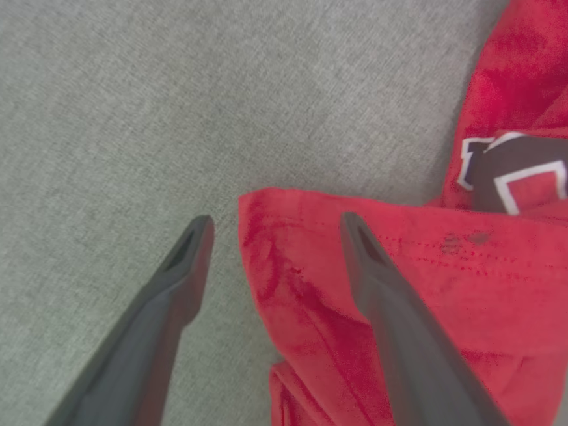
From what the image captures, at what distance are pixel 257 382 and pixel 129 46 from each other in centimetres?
15.6

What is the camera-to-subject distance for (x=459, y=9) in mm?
132

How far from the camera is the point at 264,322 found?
0.132 meters

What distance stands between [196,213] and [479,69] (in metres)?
0.135

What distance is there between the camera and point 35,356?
0.465ft

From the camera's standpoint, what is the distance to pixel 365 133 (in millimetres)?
136

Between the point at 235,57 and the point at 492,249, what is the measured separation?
120 millimetres

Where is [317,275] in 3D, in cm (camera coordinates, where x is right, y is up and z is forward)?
(1.3, -2.5, 12.7)

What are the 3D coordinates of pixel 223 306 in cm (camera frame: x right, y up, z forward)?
(-2.6, -4.1, 14.2)

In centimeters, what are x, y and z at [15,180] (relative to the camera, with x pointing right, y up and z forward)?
(-11.4, 1.4, 13.5)

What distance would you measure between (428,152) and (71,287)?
166 mm

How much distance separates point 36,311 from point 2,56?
0.364 feet

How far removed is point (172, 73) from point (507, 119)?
5.54 inches

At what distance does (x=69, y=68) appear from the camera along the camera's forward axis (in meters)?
0.132

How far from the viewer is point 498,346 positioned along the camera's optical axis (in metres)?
0.099

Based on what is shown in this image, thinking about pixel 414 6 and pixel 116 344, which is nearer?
pixel 116 344

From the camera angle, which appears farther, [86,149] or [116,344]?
[86,149]

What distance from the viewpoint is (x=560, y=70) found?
0.115 metres

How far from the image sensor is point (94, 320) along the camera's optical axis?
5.53 inches

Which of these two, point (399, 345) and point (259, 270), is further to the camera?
point (259, 270)

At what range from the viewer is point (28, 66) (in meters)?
0.132
